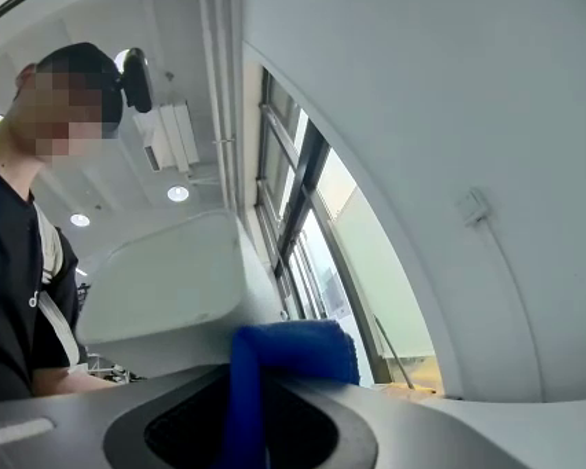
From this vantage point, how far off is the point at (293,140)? 2.6 m.
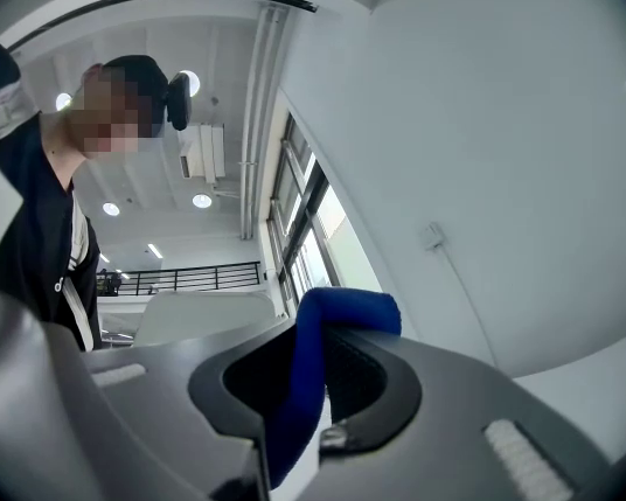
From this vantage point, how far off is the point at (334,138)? 1.1 m.
